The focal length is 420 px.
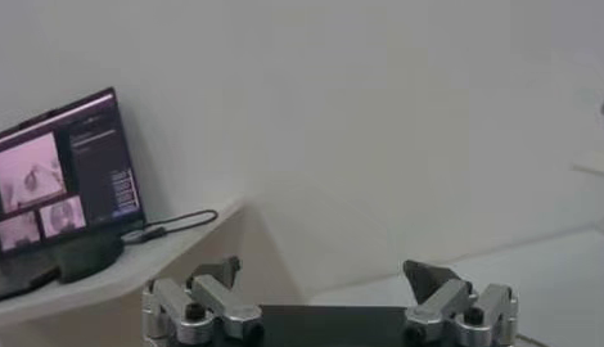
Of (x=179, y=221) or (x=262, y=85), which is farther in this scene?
(x=262, y=85)

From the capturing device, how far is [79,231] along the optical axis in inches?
30.60

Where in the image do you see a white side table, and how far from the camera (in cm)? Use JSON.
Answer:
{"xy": [86, 291], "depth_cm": 43.8}

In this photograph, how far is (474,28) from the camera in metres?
0.621

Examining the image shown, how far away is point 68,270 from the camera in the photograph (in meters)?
0.483

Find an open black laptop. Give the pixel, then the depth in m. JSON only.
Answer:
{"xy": [54, 189], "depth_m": 0.791}

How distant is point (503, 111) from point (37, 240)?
851 millimetres

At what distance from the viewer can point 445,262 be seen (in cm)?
68.7

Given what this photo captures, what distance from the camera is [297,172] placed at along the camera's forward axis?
719 mm

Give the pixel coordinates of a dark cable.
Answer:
(183, 225)

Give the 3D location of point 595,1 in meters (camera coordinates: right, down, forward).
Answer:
(0.415, -0.242, 0.581)

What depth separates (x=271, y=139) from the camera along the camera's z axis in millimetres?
719

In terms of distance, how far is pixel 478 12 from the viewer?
0.615m

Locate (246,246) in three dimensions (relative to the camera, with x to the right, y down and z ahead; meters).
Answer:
(-0.100, 0.130, 0.764)

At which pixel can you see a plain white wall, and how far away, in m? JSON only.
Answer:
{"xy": [343, 66], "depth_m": 0.672}

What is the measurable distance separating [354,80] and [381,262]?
306 mm

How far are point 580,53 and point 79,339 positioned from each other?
1.052m

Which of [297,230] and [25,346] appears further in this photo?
[25,346]

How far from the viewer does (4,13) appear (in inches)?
31.03

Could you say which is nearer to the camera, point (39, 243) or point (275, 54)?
point (275, 54)

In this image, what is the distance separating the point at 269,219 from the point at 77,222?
35.5cm
